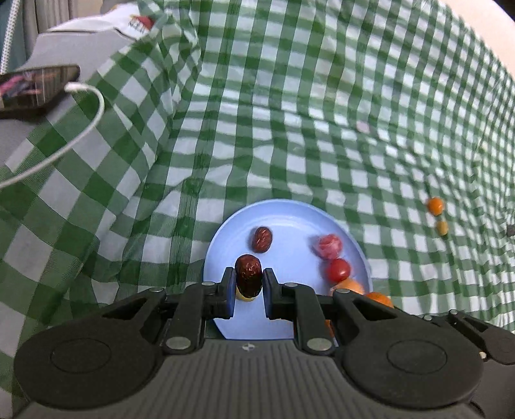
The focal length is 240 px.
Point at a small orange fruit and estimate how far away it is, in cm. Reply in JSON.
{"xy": [435, 205], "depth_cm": 38.0}
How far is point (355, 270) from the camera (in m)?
0.272
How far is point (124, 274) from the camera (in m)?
0.220
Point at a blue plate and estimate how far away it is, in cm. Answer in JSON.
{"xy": [290, 216], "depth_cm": 29.7}
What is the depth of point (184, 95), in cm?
39.9
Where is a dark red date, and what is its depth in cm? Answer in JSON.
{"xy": [248, 274], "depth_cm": 13.8}
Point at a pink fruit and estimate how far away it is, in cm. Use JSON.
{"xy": [329, 247], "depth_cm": 27.2}
